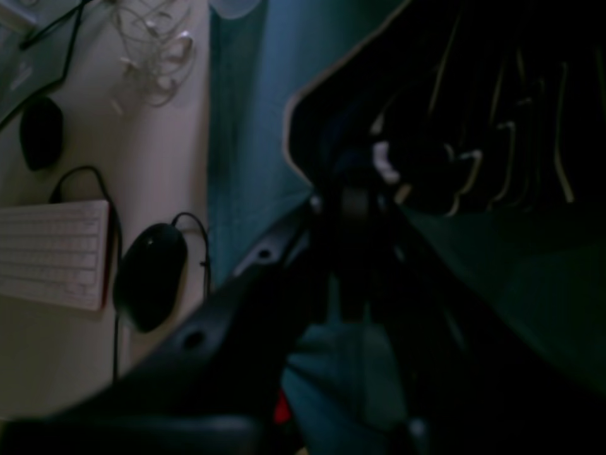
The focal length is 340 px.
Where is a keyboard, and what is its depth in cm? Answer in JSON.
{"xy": [48, 254], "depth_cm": 43.2}
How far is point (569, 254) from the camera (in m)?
0.194
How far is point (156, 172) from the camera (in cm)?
38.2
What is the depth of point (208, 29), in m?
0.384
